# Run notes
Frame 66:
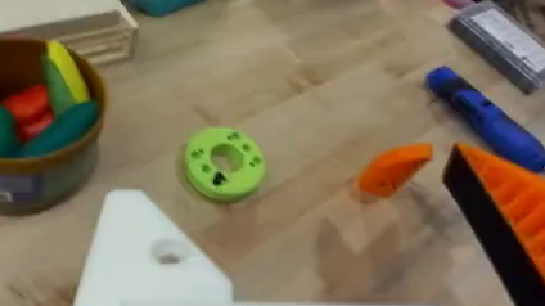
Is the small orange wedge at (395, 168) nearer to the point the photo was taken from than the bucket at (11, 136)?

no

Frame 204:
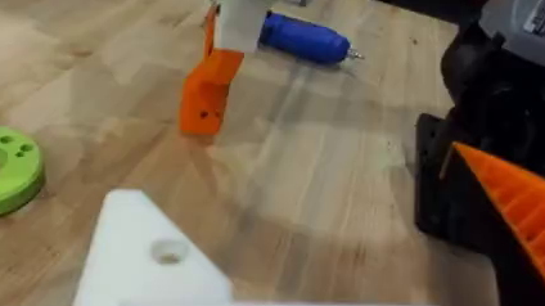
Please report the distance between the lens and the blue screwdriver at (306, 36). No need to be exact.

Around 0.62 metres.

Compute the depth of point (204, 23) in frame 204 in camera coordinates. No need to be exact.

It's roughly 0.65 metres from the lens.

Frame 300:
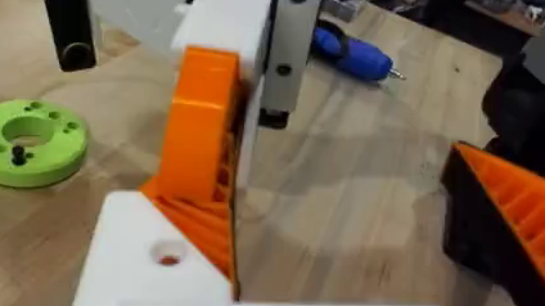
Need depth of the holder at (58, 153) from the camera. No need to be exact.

Close to 0.34 metres.

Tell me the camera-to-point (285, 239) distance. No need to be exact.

The depth is 0.38 metres.

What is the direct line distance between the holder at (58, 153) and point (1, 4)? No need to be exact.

They're about 0.29 metres apart.

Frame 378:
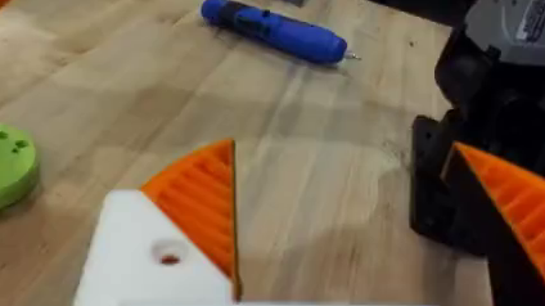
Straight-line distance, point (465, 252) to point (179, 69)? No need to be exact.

I get 0.35 metres.

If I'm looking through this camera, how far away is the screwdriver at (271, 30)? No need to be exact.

Estimated at 0.62 metres.

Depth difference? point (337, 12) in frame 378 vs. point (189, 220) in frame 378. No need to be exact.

Something like 0.66 metres.

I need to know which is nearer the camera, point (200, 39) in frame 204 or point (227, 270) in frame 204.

That's point (227, 270) in frame 204.

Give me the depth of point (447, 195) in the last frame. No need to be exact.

That's 0.45 metres.

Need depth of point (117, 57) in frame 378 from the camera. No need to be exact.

I'd say 0.52 metres.

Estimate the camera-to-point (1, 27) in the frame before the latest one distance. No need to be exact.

Maybe 0.48 metres.

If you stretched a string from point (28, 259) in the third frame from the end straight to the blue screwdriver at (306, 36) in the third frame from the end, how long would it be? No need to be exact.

Just about 0.44 metres.

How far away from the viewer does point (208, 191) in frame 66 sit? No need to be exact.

About 0.47 metres.

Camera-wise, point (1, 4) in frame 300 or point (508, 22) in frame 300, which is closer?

Point (1, 4) in frame 300, it seems.

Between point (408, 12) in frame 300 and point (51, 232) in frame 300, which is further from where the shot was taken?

Point (408, 12) in frame 300 is more distant.

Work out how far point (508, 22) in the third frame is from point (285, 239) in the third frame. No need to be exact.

Approximately 1.58 metres.

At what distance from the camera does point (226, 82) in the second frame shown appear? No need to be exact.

Somewhere near 0.41 metres.

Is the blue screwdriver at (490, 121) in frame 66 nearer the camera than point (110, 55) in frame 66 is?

no

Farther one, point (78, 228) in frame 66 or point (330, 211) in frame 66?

Point (330, 211) in frame 66 is further away.

